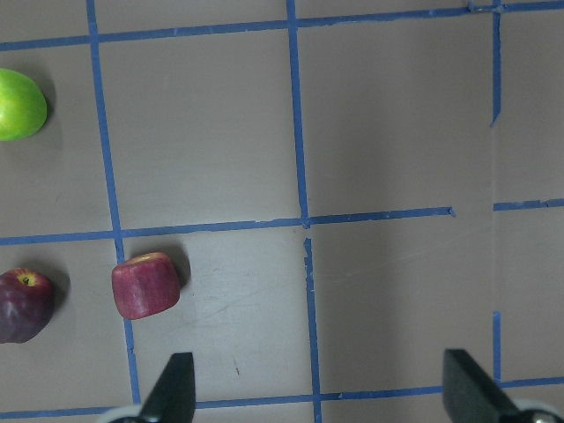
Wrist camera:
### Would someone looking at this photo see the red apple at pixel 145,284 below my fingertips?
No.

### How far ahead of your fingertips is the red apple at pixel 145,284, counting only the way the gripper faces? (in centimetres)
The axial distance from the jaws to the red apple at pixel 145,284 is 29.4 cm.

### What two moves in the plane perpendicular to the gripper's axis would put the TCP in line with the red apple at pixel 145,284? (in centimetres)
The alignment correction needed for the red apple at pixel 145,284 in gripper coordinates is 17.1 cm to the left and 5.6 cm down.

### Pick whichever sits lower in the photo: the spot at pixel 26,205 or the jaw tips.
The jaw tips are lower in the photo.

